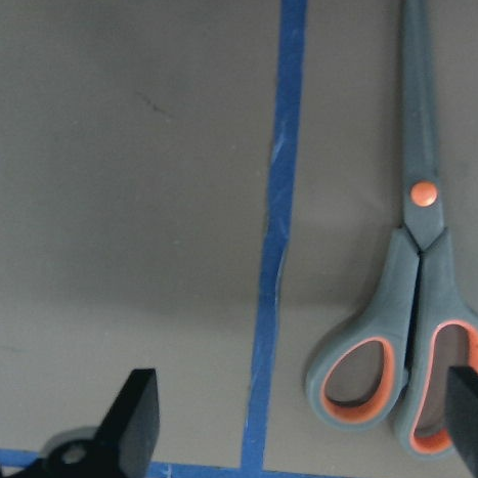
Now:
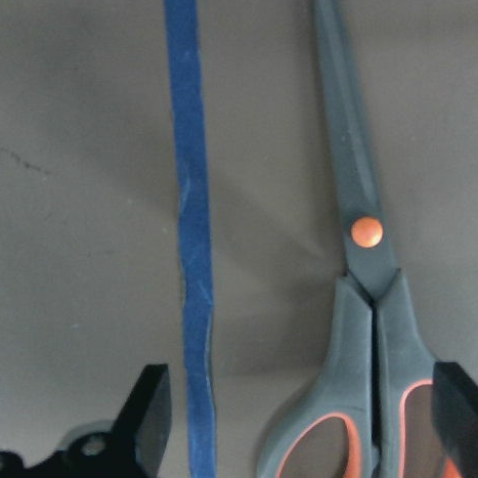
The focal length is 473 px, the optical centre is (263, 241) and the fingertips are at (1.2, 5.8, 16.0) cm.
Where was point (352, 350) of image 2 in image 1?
[398, 288]
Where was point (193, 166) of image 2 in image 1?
[288, 124]
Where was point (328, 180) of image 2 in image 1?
[396, 148]
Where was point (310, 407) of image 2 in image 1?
[357, 331]
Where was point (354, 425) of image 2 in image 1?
[392, 349]
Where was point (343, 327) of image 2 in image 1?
[393, 269]
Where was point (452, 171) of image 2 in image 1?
out of view
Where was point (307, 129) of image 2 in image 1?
[385, 103]
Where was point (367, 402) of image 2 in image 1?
[405, 332]
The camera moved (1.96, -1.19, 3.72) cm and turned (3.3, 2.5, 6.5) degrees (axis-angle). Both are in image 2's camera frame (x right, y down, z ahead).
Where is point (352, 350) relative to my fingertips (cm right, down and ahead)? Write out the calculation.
In image 1: (398, 288)
Lens distortion: small
With the camera's turn undone = (398, 288) rotated by (-3.3, -2.5, -6.5) degrees = (383, 301)
Shift in y = 301 − 350 = -49 px
Pixels from centre = 301 − 241 = 60 px
Depth = (focal length × move down − pixels from centre × move ahead) / shift = (473 × (-1.19) − 60 × 3.72) / (-49) = (-562.87 − 223.2) / (-49) = -786.07 / (-49) = 16.0 cm
Right of the camera = (x − centre x) × depth / focal length = (352 − 263) × 16.0 / 473 = 3.0 cm
Down from the camera = (y − centre y) × depth / focal length = (350 − 241) × 16.0 / 473 = 3.7 cm
From the fingertips = (right, down, depth) − fingertips = (3.0, 3.7, 16.0) − (1.2, 5.8, 16.0) = (1.8, -2.1, 0.0) cm
Between the fingers? no
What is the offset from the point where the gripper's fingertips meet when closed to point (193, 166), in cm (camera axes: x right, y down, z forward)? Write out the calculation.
In image 1: (288, 124)
Lens distortion: small
With the camera's turn undone = (288, 124) rotated by (-3.3, -2.5, -6.5) degrees = (256, 152)
Shift in x = 256 − 193 = 63 px
Pixels from centre = 256 − 263 = -7 px
Depth = (focal length × move right − pixels from centre × move ahead) / shift = (473 × 1.96 − (-7) × 3.72) / 63 = (927.08 − (-26.04)) / 63 = 953.12 / 63 = 15.1 cm
Right of the camera = (x − centre x) × depth / focal length = (193 − 263) × 15.1 / 473 = -2.2 cm
Down from the camera = (y − centre y) × depth / focal length = (166 − 241) × 15.1 / 473 = -2.4 cm
From the fingertips = (right, down, depth) − fingertips = (-2.2, -2.4, 15.1) − (1.2, 5.8, 16.0) = (-3.4, -8.2, -0.9) cm
Between the fingers? no
